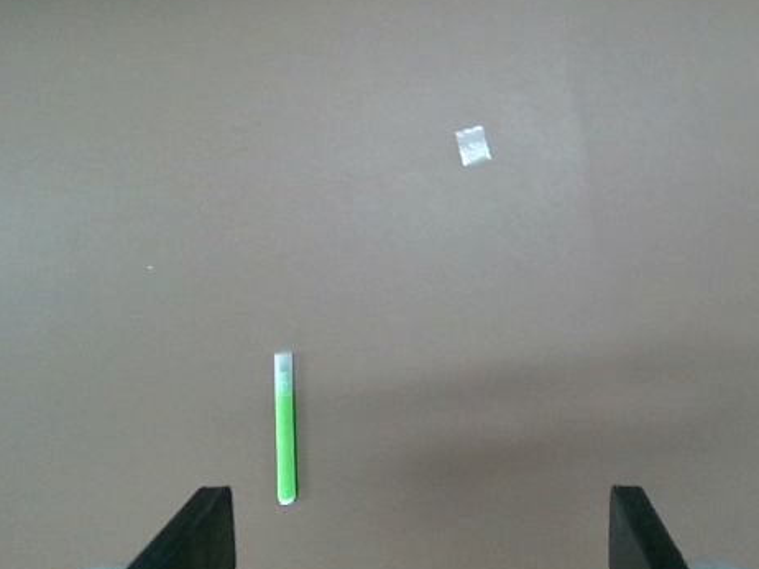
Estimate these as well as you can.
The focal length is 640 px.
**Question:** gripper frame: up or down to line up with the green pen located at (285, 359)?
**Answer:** Down

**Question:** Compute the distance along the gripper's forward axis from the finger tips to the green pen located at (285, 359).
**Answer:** 38.5 cm

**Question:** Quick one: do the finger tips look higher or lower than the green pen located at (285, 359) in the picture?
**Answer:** Lower

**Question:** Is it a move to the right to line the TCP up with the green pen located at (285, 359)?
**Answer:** No

